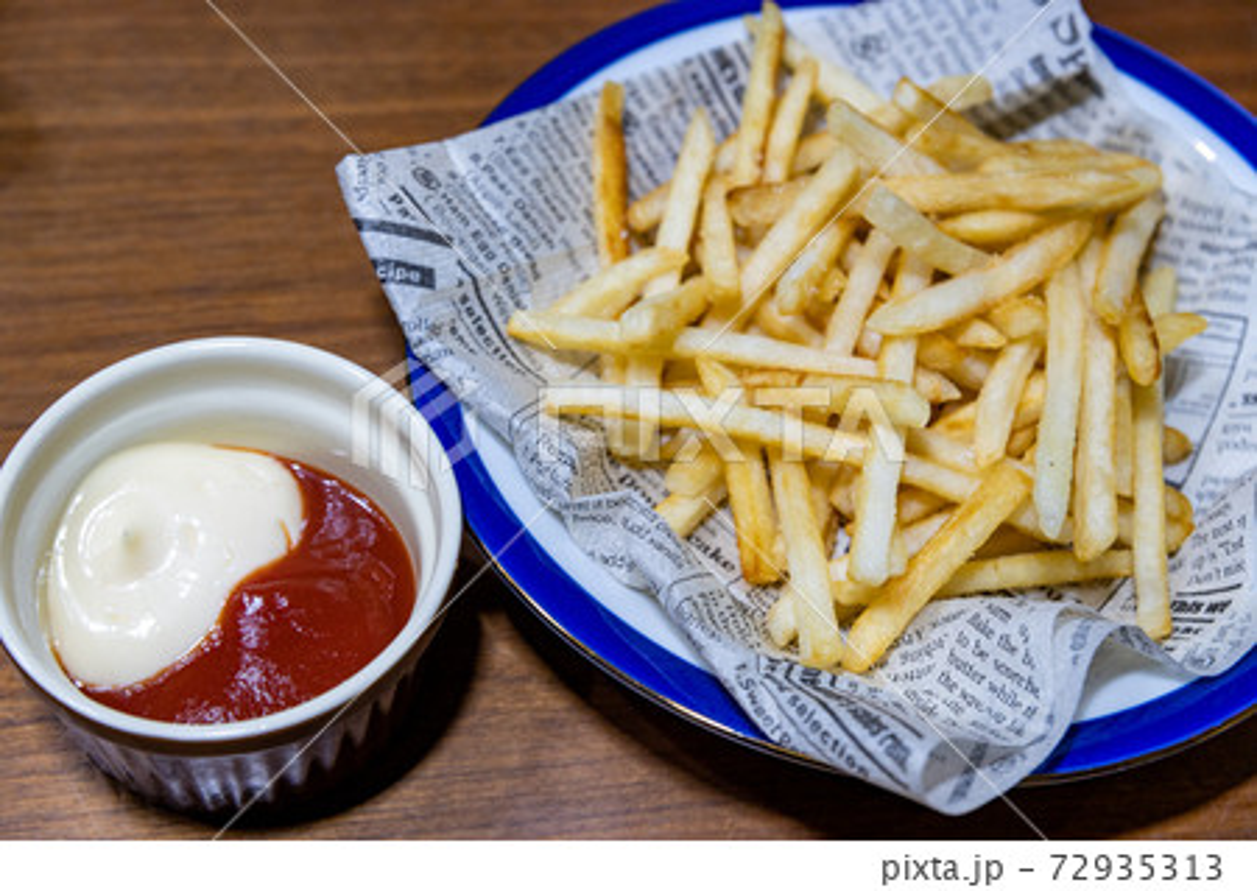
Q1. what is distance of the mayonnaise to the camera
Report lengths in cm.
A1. 34.1 cm.

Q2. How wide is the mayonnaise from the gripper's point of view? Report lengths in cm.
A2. 3.3 cm.

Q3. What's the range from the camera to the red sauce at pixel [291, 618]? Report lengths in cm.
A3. 34.1 cm.

